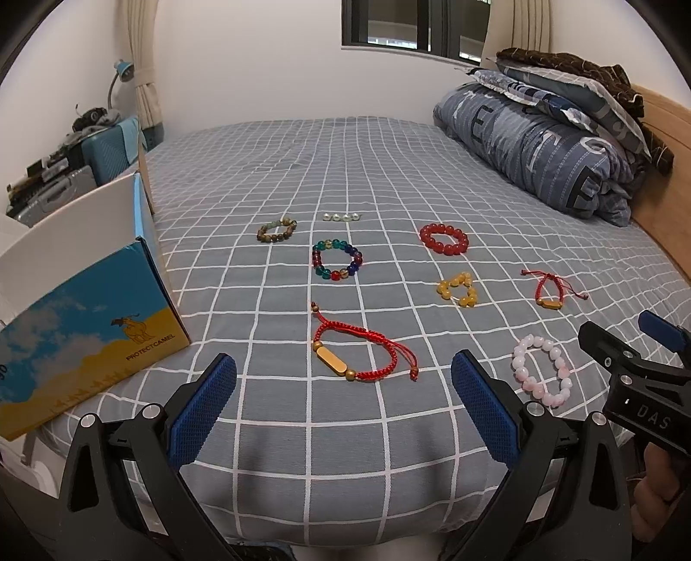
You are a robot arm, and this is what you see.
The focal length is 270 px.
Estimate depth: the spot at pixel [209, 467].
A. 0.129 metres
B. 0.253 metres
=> A. 0.129 metres
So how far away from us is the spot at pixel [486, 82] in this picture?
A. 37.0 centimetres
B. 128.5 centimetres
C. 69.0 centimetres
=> C. 69.0 centimetres
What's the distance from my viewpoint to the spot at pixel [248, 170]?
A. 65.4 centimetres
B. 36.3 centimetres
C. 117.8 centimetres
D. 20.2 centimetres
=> A. 65.4 centimetres
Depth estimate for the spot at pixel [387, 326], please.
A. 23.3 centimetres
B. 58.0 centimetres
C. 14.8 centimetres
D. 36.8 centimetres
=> A. 23.3 centimetres
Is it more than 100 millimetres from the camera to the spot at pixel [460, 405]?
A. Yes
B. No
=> A. Yes
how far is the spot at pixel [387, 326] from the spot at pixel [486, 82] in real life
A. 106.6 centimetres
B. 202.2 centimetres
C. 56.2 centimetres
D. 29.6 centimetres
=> A. 106.6 centimetres
